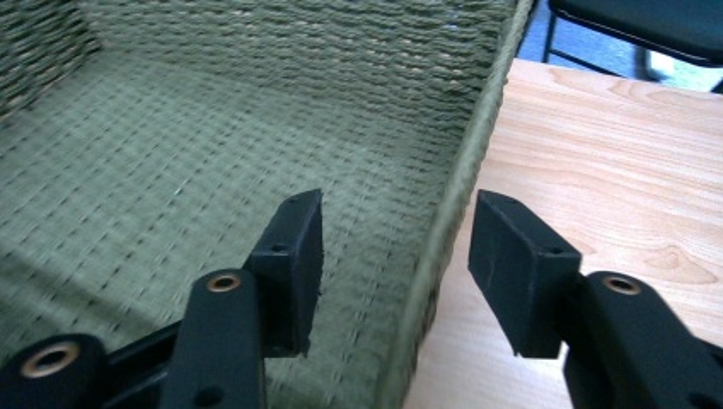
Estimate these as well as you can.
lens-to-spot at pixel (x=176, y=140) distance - 0.292 m
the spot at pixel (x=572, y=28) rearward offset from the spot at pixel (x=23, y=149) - 1.066 m
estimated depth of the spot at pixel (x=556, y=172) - 0.265 m
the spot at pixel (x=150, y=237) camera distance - 0.241 m
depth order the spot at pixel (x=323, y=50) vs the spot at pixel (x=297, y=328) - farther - the spot at pixel (x=323, y=50)
